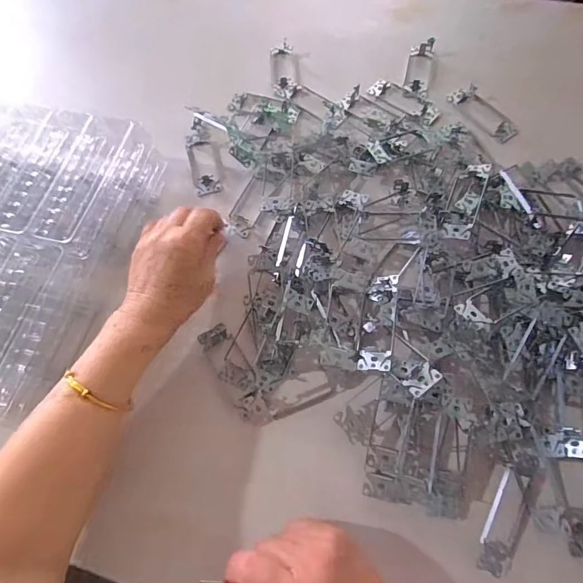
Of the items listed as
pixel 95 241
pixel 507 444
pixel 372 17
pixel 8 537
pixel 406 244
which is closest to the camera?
pixel 8 537

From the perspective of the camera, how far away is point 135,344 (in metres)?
0.361

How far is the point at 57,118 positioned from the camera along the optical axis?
0.475 metres

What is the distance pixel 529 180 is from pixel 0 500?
2.056 feet

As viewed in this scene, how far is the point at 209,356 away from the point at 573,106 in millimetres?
643

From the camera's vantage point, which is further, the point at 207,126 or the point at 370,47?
the point at 370,47

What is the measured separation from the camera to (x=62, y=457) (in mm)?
322

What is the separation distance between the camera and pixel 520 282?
412 mm

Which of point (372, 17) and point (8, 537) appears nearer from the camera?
point (8, 537)

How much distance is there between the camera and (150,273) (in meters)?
0.378

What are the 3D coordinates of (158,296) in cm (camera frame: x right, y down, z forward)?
(-12.4, 0.5, 37.3)

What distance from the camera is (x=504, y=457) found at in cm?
38.6

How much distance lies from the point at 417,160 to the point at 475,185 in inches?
3.07

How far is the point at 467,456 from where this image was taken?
0.372 m

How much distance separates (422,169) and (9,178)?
0.499 m

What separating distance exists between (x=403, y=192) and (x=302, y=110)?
0.203m

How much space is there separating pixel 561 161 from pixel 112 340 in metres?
0.566

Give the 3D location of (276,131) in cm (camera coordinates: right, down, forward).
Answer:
(-2.1, -22.3, 55.7)

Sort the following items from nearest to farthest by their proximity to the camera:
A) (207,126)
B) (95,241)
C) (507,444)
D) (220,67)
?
1. (507,444)
2. (95,241)
3. (207,126)
4. (220,67)

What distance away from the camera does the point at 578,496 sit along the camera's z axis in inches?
14.33

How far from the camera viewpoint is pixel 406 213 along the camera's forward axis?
18.84 inches

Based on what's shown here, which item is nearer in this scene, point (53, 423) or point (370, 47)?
point (53, 423)

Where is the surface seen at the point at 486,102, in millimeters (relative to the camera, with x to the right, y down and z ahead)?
(271, -263, 558)
